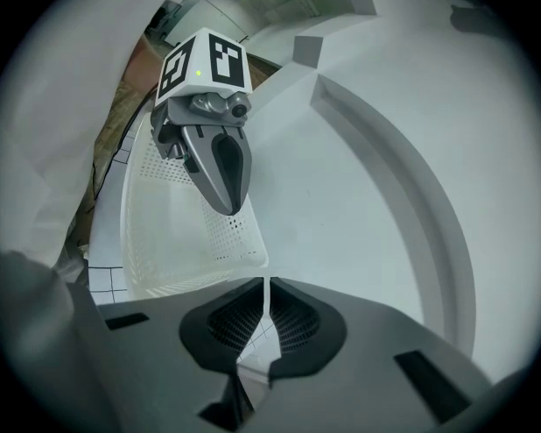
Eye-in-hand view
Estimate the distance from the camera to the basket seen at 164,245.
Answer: 30.3 cm
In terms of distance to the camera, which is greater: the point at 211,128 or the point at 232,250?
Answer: the point at 232,250
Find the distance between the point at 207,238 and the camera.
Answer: 41.5 cm
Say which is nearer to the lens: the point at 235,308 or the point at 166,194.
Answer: the point at 235,308
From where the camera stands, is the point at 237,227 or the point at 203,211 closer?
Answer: the point at 237,227
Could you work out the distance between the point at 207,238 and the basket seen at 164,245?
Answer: 14.0 cm
